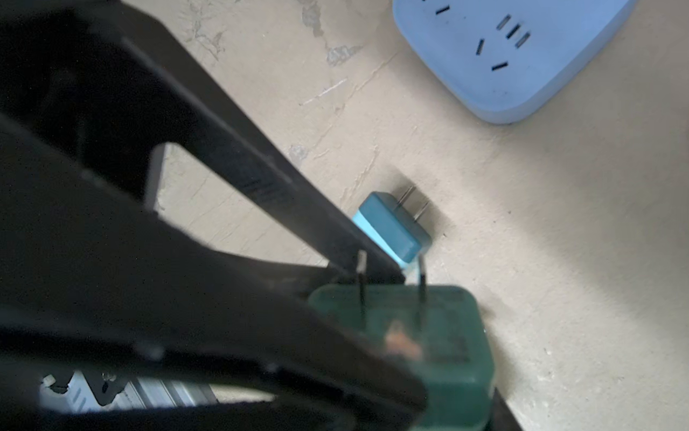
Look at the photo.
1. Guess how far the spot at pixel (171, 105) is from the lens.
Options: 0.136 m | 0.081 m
0.081 m
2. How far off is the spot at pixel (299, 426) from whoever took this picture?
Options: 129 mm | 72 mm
72 mm
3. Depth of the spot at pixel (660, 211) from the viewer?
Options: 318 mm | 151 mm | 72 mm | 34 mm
151 mm
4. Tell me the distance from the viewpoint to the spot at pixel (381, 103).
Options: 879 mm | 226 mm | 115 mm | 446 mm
226 mm
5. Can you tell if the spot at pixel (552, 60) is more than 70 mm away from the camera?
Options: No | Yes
Yes
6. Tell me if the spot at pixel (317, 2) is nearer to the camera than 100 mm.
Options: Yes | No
No
